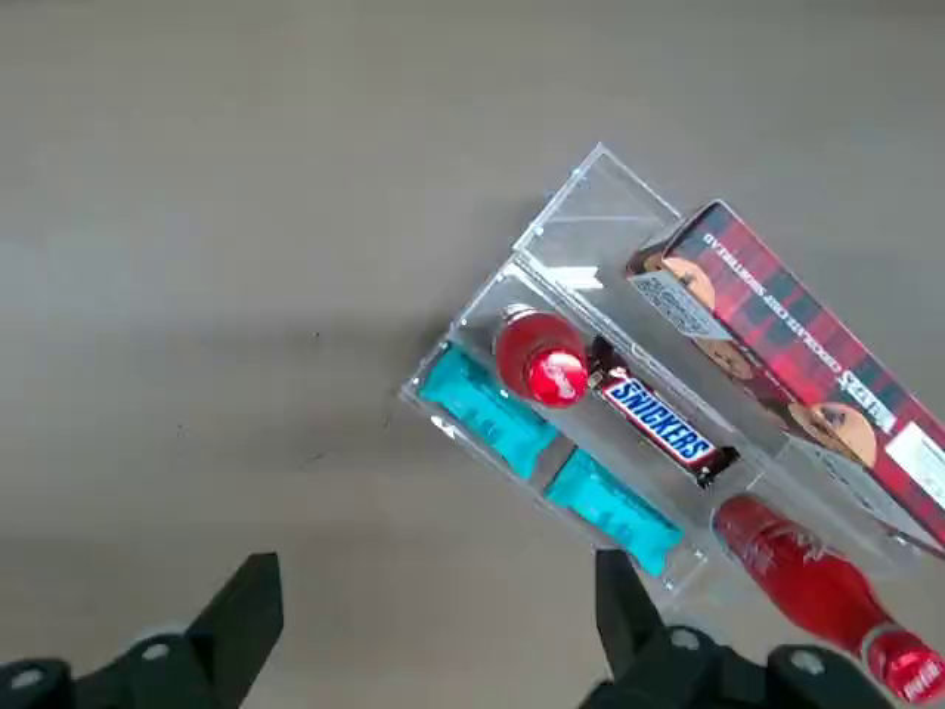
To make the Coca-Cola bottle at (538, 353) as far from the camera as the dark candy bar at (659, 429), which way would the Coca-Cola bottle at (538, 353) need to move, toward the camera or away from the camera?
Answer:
away from the camera
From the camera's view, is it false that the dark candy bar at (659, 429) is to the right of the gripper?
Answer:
no
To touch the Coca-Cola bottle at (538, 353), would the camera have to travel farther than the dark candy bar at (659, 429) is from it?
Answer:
no
